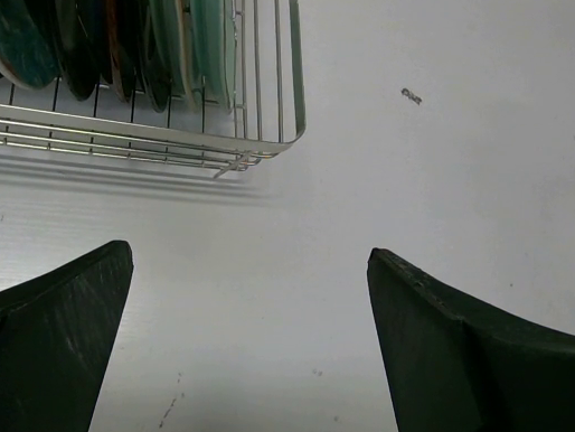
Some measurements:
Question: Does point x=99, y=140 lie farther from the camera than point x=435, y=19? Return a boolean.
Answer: false

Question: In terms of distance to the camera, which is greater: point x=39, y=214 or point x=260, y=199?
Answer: Probably point x=260, y=199.

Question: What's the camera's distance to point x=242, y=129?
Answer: The camera is 16.6 inches from point x=242, y=129.

